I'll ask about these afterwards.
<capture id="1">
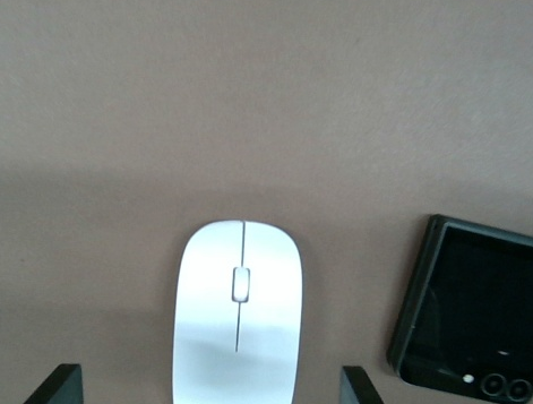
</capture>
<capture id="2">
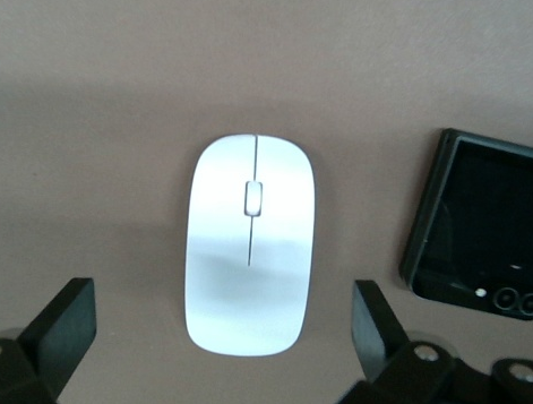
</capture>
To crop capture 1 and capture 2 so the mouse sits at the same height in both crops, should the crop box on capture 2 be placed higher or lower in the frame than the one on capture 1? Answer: higher
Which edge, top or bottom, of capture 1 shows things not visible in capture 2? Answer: top
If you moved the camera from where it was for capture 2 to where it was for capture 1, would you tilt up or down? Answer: up
